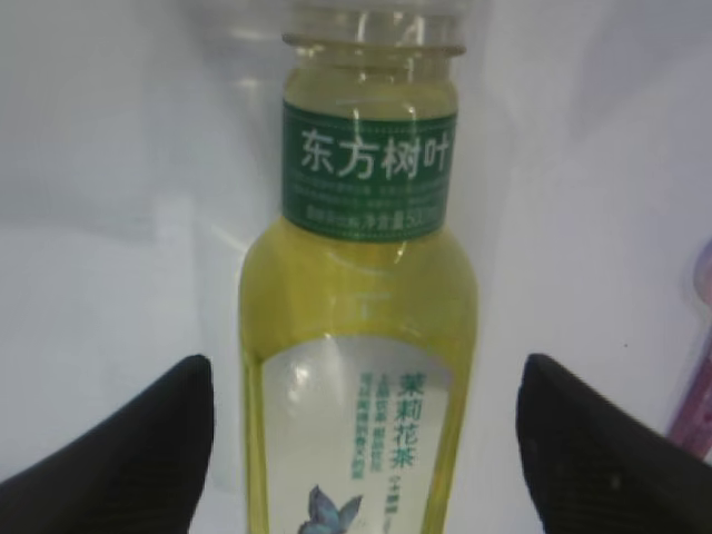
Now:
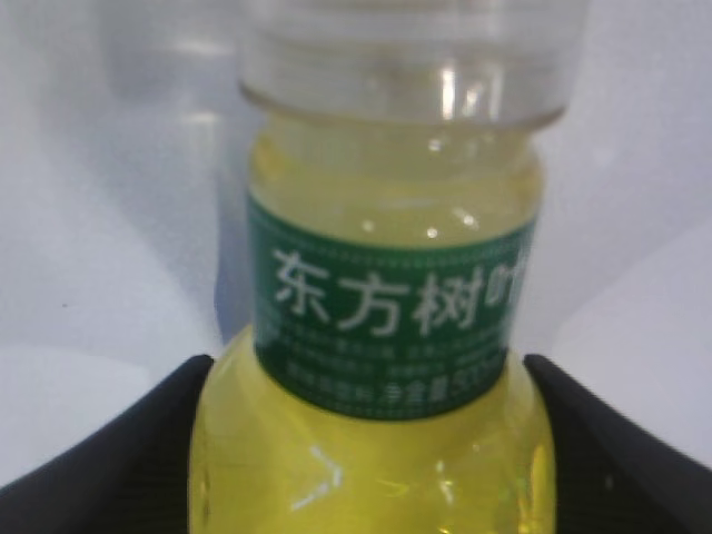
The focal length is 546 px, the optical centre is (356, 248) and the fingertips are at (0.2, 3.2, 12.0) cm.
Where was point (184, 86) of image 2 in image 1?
[240, 59]
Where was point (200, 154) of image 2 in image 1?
[247, 108]
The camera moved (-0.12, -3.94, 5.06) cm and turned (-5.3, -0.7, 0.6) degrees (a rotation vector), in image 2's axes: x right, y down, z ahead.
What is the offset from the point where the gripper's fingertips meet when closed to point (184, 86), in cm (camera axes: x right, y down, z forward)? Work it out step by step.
In image 1: (240, 59)
Lens distortion: small
Corrected for the turn = (240, 59) rotated by (5.3, 0.7, -0.6) degrees = (240, 2)
Parallax in y = 2 − 86 = -84 px
Pixels from centre = 2 − 248 = -246 px
Depth = (focal length × move down − pixels from centre × move ahead) ÷ parallax = (546 × (-3.94) − (-246) × 5.06) ÷ (-84) = (-2151.24 − (-1244.76)) ÷ (-84) = -906.48 ÷ (-84) = 10.8 cm
Right of the camera = (x − centre x) × depth ÷ focal length = (184 − 356) × 10.8 ÷ 546 = -3.4 cm
Down from the camera = (y − centre y) × depth ÷ focal length = (86 − 248) × 10.8 ÷ 546 = -3.2 cm
From the fingertips = (right, down, depth) − fingertips = (-3.4, -3.2, 10.8) − (0.2, 3.2, 12.0) = (-3.6, -6.4, -1.2) cm
Between the fingers? no
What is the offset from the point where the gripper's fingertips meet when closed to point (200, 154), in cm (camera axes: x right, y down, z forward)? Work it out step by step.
In image 1: (247, 108)
Lens distortion: small
Corrected for the turn = (247, 108) rotated by (5.3, 0.7, -0.6) degrees = (249, 54)
Parallax in y = 54 − 154 = -100 px
Pixels from centre = 54 − 248 = -194 px
Depth = (focal length × move down − pixels from centre × move ahead) ÷ parallax = (546 × (-3.94) − (-194) × 5.06) ÷ (-100) = (-2151.24 − (-981.64)) ÷ (-100) = -1169.6 ÷ (-100) = 11.7 cm
Right of the camera = (x − centre x) × depth ÷ focal length = (200 − 356) × 11.7 ÷ 546 = -3.3 cm
Down from the camera = (y − centre y) × depth ÷ focal length = (154 − 248) × 11.7 ÷ 546 = -2.0 cm
From the fingertips = (right, down, depth) − fingertips = (-3.3, -2.0, 11.7) − (0.2, 3.2, 12.0) = (-3.5, -5.2, -0.3) cm
Between the fingers? no
